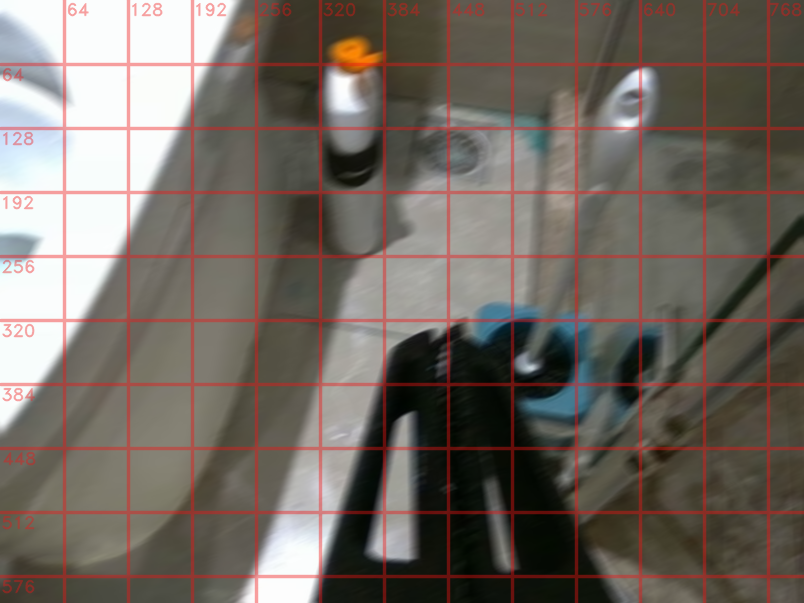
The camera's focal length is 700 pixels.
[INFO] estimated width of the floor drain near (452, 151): 98 mm.
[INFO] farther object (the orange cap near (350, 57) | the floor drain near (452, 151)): The floor drain.
